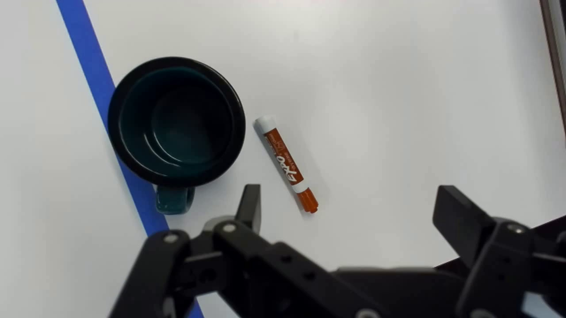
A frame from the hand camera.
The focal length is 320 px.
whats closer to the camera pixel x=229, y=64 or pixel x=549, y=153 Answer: pixel x=229, y=64
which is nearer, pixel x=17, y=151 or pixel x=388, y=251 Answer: pixel x=17, y=151
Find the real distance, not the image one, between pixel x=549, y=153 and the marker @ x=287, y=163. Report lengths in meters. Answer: 0.333 meters
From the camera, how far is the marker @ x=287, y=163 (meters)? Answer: 0.346 meters
